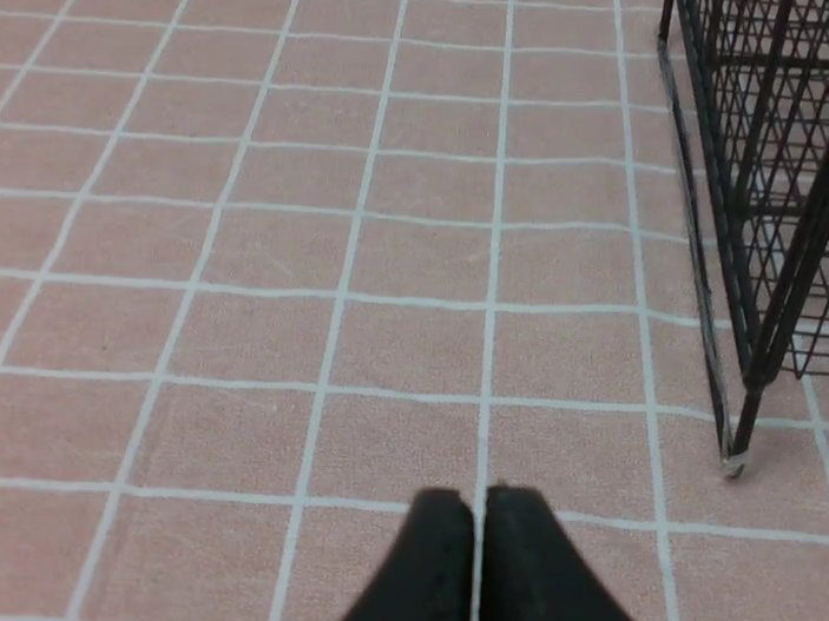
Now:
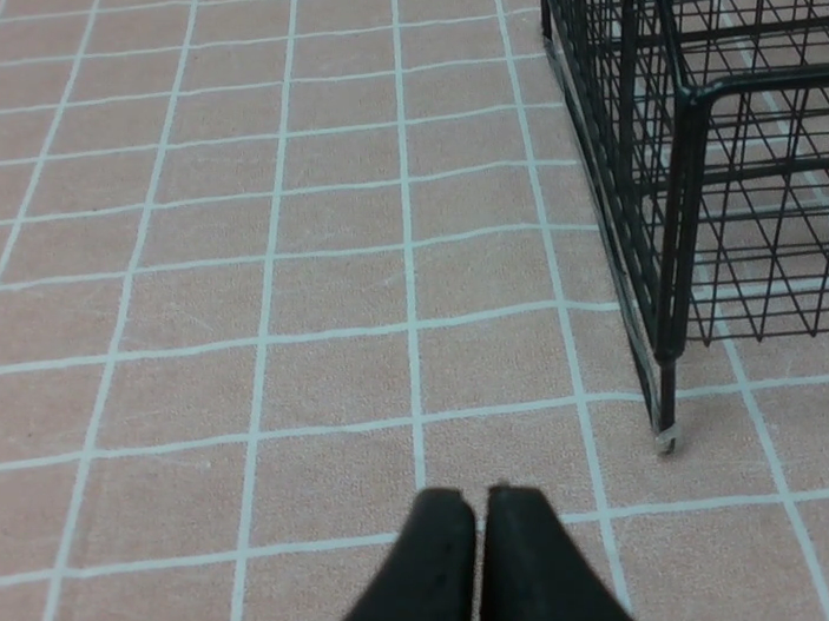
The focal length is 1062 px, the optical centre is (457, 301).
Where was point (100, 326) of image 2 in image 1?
[185, 253]
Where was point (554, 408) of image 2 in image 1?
[624, 413]
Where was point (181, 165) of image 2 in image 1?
[281, 106]
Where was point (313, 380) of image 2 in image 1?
[387, 342]
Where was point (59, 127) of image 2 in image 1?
[166, 47]
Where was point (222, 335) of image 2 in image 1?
[303, 281]
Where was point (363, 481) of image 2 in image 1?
[426, 451]
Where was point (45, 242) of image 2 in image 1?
[139, 159]
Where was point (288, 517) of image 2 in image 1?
[347, 473]
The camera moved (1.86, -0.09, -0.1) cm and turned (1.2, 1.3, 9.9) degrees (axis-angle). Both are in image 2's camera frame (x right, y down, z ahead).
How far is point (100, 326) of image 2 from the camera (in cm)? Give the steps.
Same point in image 1: (185, 253)
Lens distortion: small
Without the rotation = (185, 253) rotated by (-1.2, -1.3, -9.9) degrees = (157, 325)
Parallax in x = 157 − 100 = 57 px
Pixels from centre = 157 − 457 = -300 px
Depth = (focal length × move right − pixels from centre × move ahead) ÷ parallax = (1062 × 1.86 − (-300) × (-0.1)) ÷ 57 = (1975.32 − 30) ÷ 57 = 1945.32 ÷ 57 = 34.1 cm
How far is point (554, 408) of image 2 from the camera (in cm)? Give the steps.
Same point in image 1: (624, 413)
Lens distortion: small
Without the rotation = (624, 413) rotated by (-1.2, -1.3, -9.9) degrees = (618, 407)
Parallax in x = 618 − 554 = 64 px
Pixels from centre = 618 − 457 = 161 px
Depth = (focal length × move right − pixels from centre × move ahead) ÷ parallax = (1062 × 1.86 − 161 × (-0.1)) ÷ 64 = (1975.32 − (-16.1)) ÷ 64 = 1991.42 ÷ 64 = 31.1 cm
